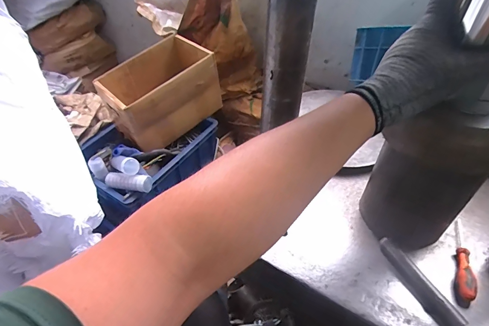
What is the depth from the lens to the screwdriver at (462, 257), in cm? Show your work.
Edge pixels: (458, 219), (458, 305)
True size across the line of sight ≈ 13.0 cm
Apparent size = 305 - 219 = 86 px
Focal length ≈ 320 px
Distance from the camera = focal length × true size / apparent size = 320 × 13.0 / 86 = 48.4 cm
